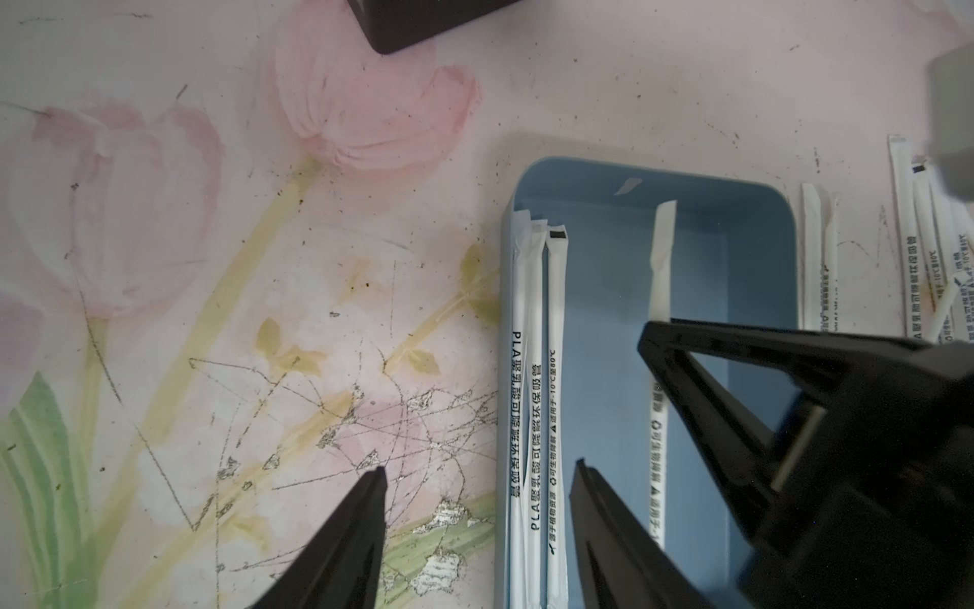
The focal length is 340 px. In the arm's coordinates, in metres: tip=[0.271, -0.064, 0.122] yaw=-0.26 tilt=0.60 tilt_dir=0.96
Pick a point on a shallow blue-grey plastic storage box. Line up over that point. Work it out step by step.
Shallow blue-grey plastic storage box: pixel (735, 284)
Spot straight below the gripper: (440, 408)
Error right in the picture ~ 0.201 m
Error up in the picture ~ 0.071 m
Picture right, in the arm's axes = (cos(yaw), sin(yaw)) = (cos(-0.26), sin(-0.26)) = (0.966, -0.257)
Picture up, in the arm's axes = (-sin(yaw), cos(yaw)) = (0.257, 0.966)
Move = error right * picture right + error up * picture up = 0.201 * (0.966, -0.257) + 0.071 * (0.257, 0.966) = (0.212, 0.017) m
New position = tip + move = (0.271, -0.064) + (0.212, 0.017) = (0.483, -0.047) m
Length of the move = sqrt(0.212**2 + 0.017**2) = 0.213 m
Lined up to begin with (within 0.02 m)? 0.213 >= 0.02, so no
